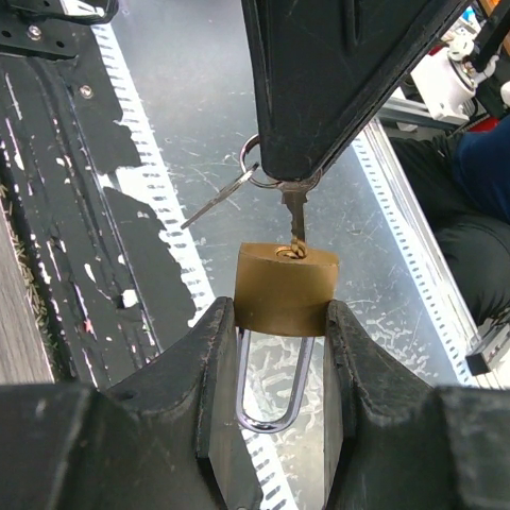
The brass padlock is roughly 1.2 in across.
